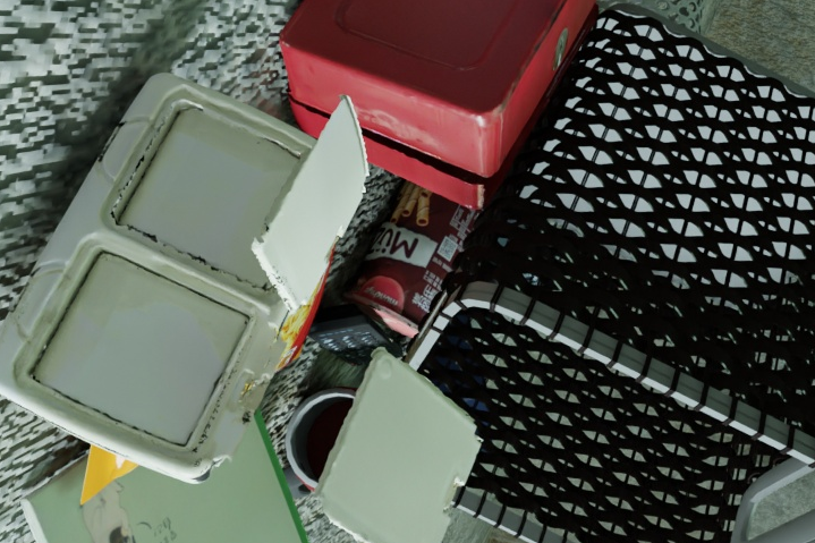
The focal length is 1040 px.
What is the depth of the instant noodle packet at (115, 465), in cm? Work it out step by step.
Edge pixels: (83, 485), (312, 310)
True size across the line of sight ≈ 15.4 cm
Apparent size = √((312 − 83)² + (485 − 310)²) = 288 px
Depth = focal length × true size ÷ apparent size = 1040 × 15.4 ÷ 288 = 55.6 cm
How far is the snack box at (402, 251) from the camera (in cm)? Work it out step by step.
Edge pixels: (440, 196), (374, 320)
True size across the line of sight ≈ 10.6 cm
Apparent size = √((440 − 374)² + (320 − 196)²) = 140 px
Depth = focal length × true size ÷ apparent size = 1040 × 10.6 ÷ 140 = 78.7 cm
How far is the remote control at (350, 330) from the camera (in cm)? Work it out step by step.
Edge pixels: (318, 312), (402, 354)
True size across the line of sight ≈ 7.2 cm
Apparent size = √((402 − 318)² + (354 − 312)²) = 94 px
Depth = focal length × true size ÷ apparent size = 1040 × 7.2 ÷ 94 = 79.7 cm
